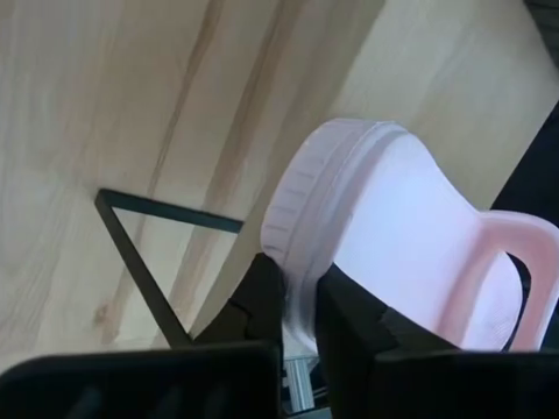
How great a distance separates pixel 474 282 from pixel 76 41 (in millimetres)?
238

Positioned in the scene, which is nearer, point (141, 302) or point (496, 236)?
point (496, 236)

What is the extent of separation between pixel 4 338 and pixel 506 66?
346mm

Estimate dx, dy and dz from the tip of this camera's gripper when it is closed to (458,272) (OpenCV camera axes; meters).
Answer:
(0.075, 0.009, 0.065)

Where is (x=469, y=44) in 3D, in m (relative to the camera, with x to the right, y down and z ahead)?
(0.083, -0.072, 0.165)

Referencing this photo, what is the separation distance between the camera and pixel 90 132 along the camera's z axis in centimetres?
22.7

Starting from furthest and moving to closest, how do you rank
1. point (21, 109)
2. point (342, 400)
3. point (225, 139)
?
point (225, 139) → point (21, 109) → point (342, 400)

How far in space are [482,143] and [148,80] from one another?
0.202 m

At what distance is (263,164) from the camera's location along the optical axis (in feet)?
1.067

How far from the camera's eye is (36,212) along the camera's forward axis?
22.8cm

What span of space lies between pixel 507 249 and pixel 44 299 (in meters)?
0.283

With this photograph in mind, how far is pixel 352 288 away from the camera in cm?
8.5

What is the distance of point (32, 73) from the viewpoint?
7.72 inches

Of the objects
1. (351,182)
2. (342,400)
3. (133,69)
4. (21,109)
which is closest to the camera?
(342,400)

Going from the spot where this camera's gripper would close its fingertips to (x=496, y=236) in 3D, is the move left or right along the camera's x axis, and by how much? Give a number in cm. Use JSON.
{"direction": "right", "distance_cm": 9.3}

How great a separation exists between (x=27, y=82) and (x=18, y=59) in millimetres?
11

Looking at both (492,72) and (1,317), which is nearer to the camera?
(492,72)

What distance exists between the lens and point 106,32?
20.9 cm

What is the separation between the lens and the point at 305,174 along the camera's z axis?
0.104m

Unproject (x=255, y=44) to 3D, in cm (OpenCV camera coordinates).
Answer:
(-1.7, -11.8, 27.0)

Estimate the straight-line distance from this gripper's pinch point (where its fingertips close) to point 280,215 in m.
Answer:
0.021

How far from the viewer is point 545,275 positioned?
0.557 ft

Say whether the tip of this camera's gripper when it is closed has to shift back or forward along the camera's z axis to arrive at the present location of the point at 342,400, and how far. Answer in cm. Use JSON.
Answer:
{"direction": "back", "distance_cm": 3.6}

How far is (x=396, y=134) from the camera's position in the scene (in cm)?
10.9

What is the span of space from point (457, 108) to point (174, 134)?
17.7 cm

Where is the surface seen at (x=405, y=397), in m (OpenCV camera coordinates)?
(0.016, 0.024, 0.048)

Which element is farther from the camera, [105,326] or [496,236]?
[105,326]
